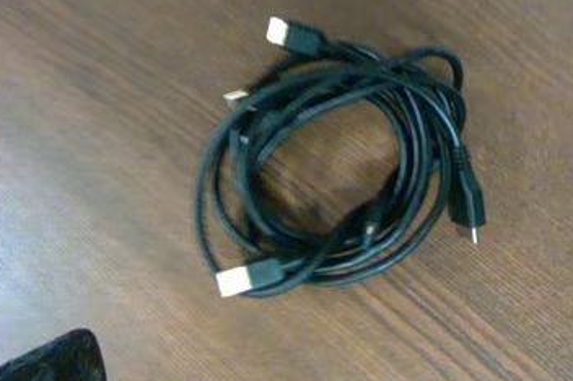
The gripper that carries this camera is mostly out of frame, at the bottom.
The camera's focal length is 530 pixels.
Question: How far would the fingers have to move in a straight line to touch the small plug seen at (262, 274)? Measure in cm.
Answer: 17.1cm

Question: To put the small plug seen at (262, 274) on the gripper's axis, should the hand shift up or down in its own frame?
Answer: down

